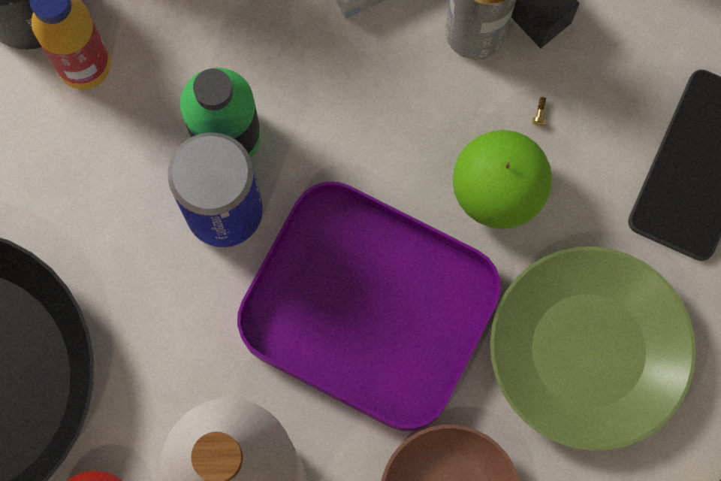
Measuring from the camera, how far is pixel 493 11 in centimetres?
111.3

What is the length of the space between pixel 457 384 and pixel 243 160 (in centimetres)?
26.3

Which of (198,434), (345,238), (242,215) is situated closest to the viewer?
(198,434)

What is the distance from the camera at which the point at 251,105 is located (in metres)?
1.120

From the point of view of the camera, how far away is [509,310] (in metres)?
1.155

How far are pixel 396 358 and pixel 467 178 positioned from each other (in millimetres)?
161

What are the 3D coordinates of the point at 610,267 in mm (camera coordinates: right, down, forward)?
(209, 23, 1166)

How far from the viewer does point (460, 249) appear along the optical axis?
117.5 cm

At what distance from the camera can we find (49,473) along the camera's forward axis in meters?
1.098

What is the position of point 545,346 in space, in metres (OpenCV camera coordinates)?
(0.154, 0.088, 1.164)

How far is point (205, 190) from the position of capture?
42.12 inches

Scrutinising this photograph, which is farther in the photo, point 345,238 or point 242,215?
point 345,238

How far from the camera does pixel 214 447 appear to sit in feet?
2.753

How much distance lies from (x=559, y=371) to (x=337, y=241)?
0.706 ft

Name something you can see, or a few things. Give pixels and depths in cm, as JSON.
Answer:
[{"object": "bottle", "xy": [221, 107], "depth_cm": 109.1}, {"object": "plate", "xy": [592, 348], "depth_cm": 116.3}]

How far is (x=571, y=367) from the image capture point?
3.805 feet

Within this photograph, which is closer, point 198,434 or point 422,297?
point 198,434

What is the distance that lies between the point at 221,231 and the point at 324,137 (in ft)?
0.462
